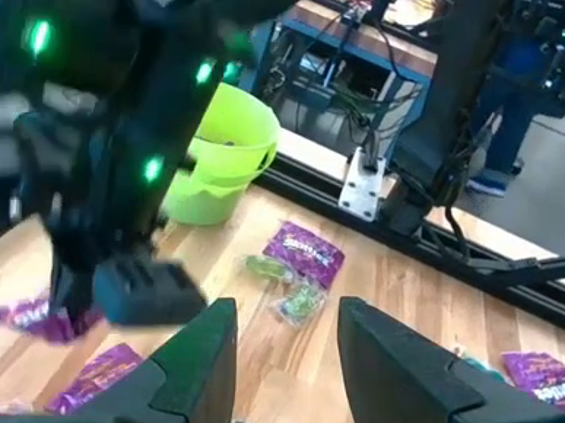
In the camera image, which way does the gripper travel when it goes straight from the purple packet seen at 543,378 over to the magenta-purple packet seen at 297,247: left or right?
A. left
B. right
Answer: A
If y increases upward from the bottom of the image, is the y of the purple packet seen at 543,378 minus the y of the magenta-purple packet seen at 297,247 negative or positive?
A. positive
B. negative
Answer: B
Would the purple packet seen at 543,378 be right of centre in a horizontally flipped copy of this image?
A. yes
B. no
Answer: B
